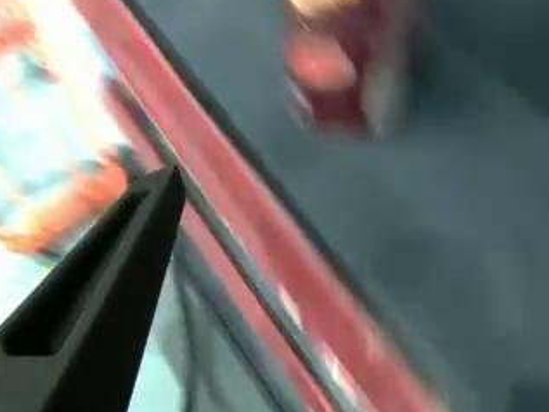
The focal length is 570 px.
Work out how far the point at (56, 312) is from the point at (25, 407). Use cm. Around 2.0 centimeters
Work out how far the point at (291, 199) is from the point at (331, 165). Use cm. Around 2.9 centimeters
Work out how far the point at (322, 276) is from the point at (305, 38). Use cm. Around 11.0 centimeters
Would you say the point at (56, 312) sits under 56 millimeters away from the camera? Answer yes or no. No
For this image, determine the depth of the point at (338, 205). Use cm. Around 28.4 centimeters
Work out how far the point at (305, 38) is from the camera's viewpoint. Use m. Around 0.260 meters
